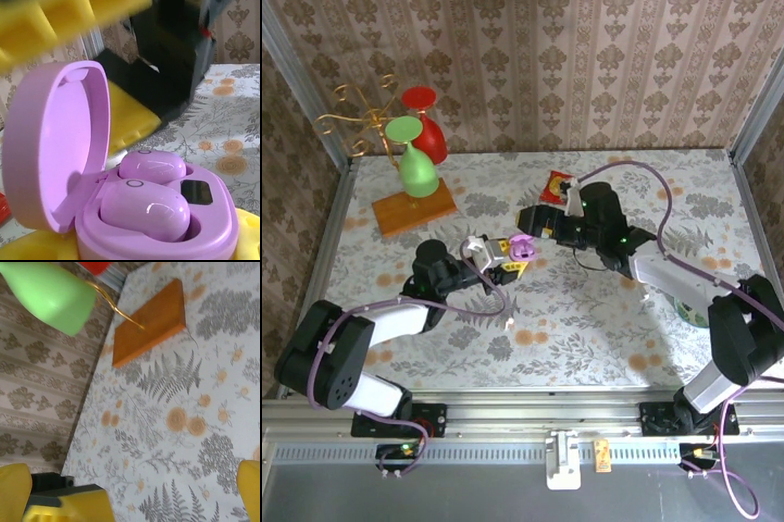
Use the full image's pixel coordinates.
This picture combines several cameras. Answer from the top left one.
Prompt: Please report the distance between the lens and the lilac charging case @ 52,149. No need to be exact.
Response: About 80 mm.

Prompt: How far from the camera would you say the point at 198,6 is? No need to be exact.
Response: It's 117 mm away.

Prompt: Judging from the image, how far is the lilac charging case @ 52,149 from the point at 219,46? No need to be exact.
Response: ~697 mm

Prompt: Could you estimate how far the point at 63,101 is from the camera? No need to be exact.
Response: 84 mm from the camera.

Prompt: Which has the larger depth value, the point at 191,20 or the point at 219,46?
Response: The point at 219,46, I'd say.

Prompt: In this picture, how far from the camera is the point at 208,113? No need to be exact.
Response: About 498 mm from the camera.

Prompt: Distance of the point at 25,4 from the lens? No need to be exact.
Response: About 60 mm from the camera.

